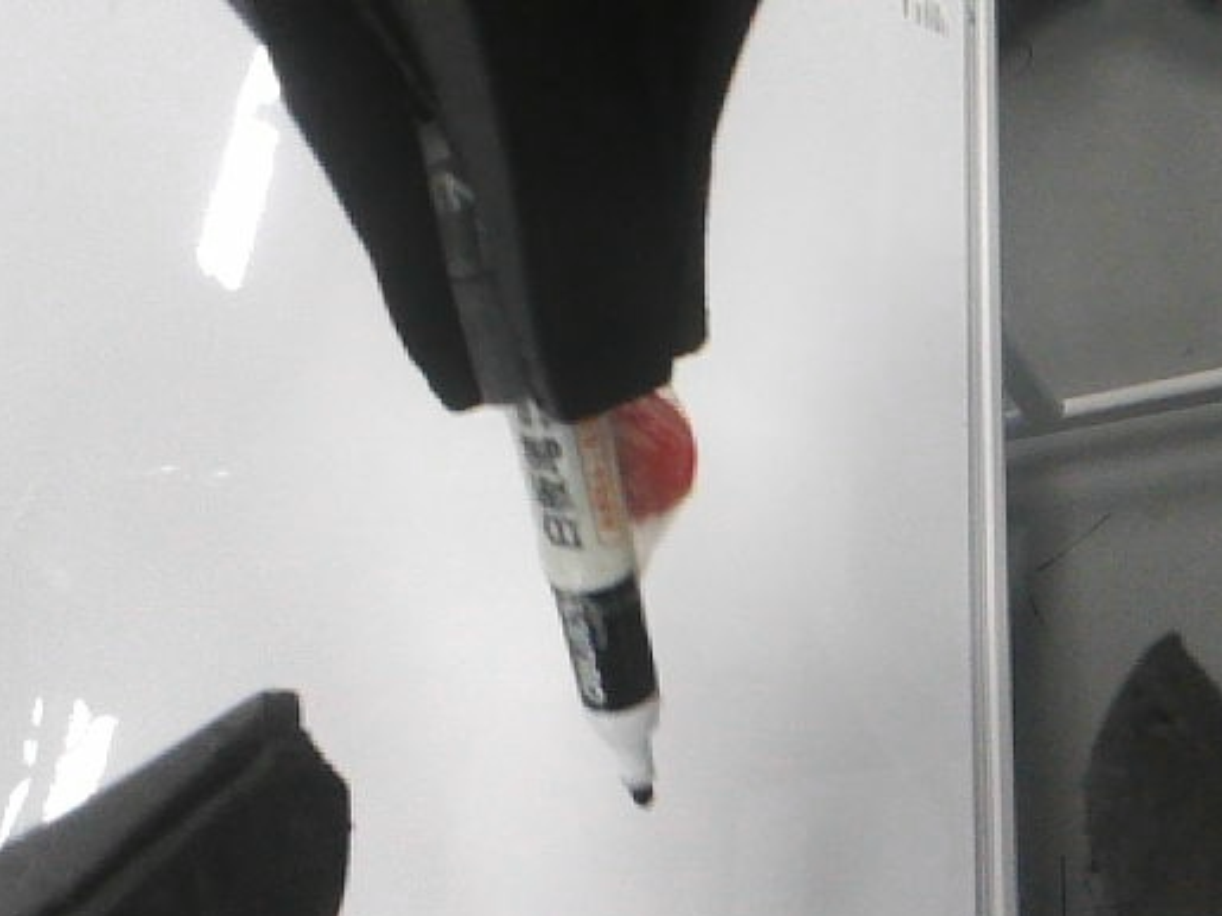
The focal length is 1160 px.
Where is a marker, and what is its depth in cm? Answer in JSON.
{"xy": [573, 468], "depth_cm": 17.1}
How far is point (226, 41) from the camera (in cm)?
38.7
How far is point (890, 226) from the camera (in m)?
0.521
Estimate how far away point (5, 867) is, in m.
0.077
